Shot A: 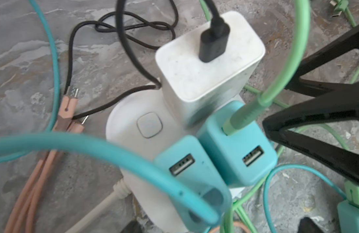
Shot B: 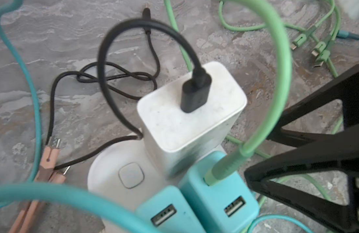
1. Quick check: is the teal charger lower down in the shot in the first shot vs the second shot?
No.
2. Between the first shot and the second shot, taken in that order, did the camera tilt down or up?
Up.
